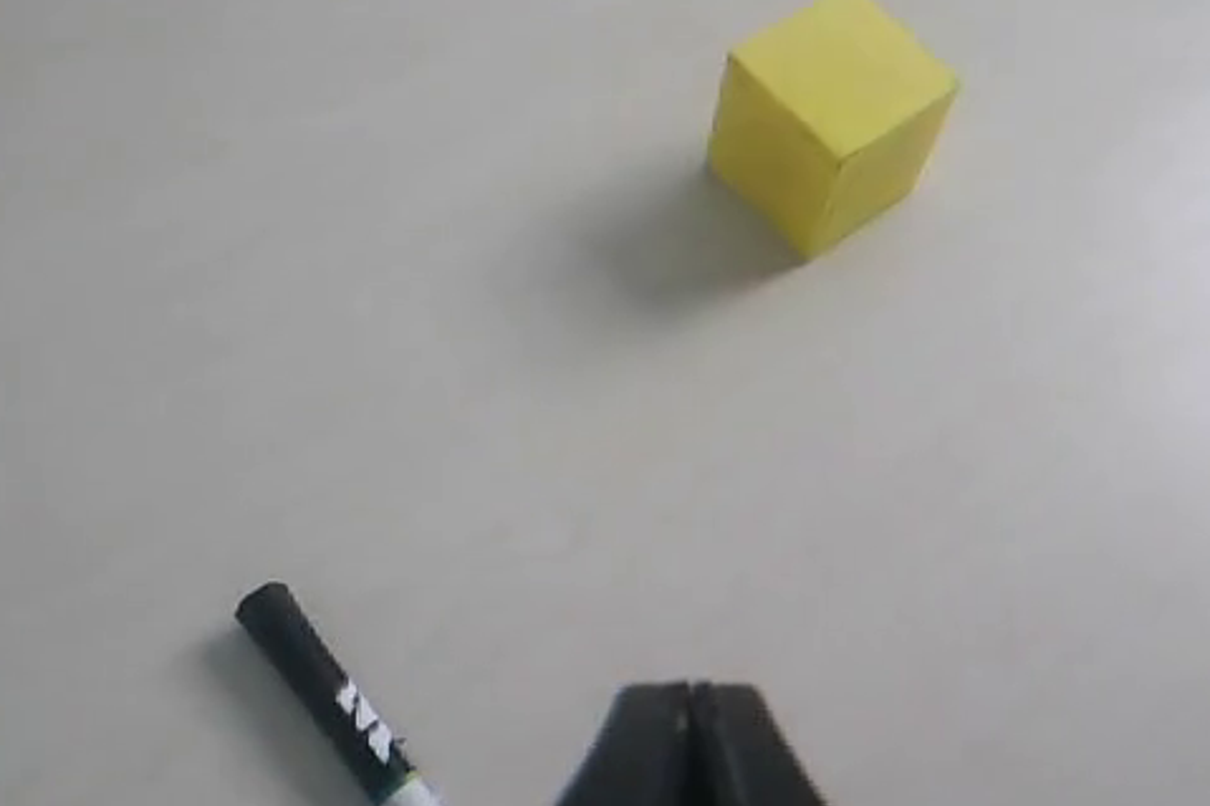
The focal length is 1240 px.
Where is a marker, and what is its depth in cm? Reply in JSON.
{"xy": [352, 716], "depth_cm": 37.0}
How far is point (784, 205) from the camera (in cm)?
46.7
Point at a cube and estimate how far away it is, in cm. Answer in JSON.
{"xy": [837, 117], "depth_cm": 44.0}
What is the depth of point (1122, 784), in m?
0.391
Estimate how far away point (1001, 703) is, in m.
0.398
